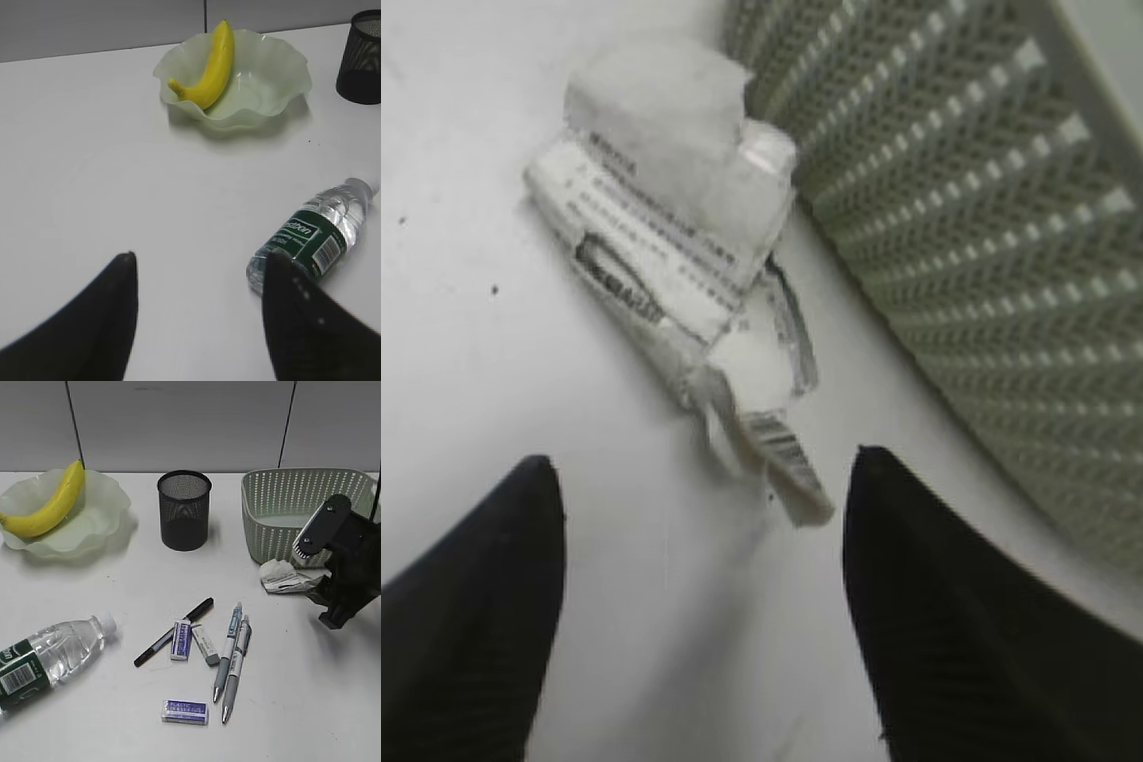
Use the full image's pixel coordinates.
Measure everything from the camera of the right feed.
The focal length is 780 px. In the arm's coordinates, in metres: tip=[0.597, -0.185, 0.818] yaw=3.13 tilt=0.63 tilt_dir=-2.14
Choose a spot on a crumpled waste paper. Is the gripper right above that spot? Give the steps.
Crumpled waste paper: at (675, 256)
Where the gripper would land: (636, 495)
Offset right in the image ≈ 0.002 m
Offset up in the image ≈ 0.047 m
Image right, in the arm's axes = (cos(yaw), sin(yaw)) = (cos(3.13), sin(3.13)) = (-1.000, 0.012)
Image up, in the arm's axes = (-sin(yaw), cos(yaw)) = (-0.012, -1.000)
Move = offset right × image right + offset up × image up = 0.002 × (-1.000, 0.012) + 0.047 × (-0.012, -1.000) = (-0.003, -0.047) m
New position = tip + move = (0.597, -0.185) + (-0.003, -0.047) = (0.594, -0.232) m
Length of the move = √((-0.003)² + (-0.047)²) = 0.047 m
Lined up (within 0.02 m)? 0.047 ≥ 0.02, so no
